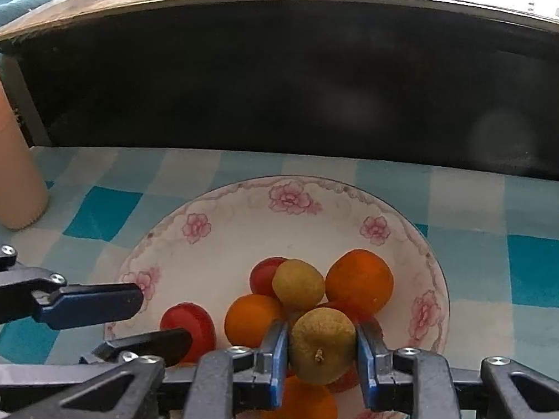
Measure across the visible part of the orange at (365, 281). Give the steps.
Physical size ≈ 3.5 cm
Edge pixels: (329, 269), (393, 291)
Size in the image = √((393 − 329)² + (291 − 269)²) = 68 px
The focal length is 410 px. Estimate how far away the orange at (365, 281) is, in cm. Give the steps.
Depth = focal length × physical size ÷ size in the image = 410 × 3.5 ÷ 68 = 21.1 cm
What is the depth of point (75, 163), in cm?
35.1
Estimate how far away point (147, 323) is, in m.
0.218
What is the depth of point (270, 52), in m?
0.254
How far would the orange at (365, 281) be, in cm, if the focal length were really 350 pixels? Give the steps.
Depth = focal length × physical size ÷ size in the image = 350 × 3.5 ÷ 68 = 18.0 cm
